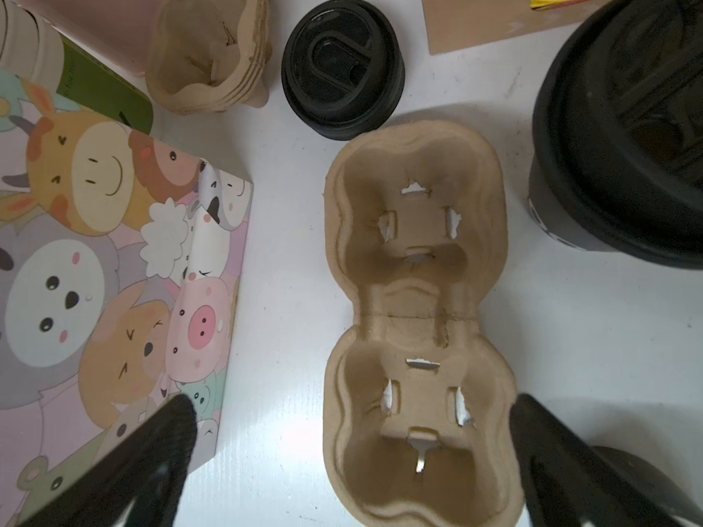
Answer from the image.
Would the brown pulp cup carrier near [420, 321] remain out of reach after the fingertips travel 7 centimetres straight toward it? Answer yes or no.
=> Yes.
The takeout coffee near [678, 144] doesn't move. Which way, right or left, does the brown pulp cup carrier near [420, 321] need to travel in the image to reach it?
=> Right.
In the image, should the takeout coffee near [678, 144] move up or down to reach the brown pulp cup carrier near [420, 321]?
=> Down.
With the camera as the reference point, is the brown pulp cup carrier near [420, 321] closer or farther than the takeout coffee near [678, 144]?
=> Farther.
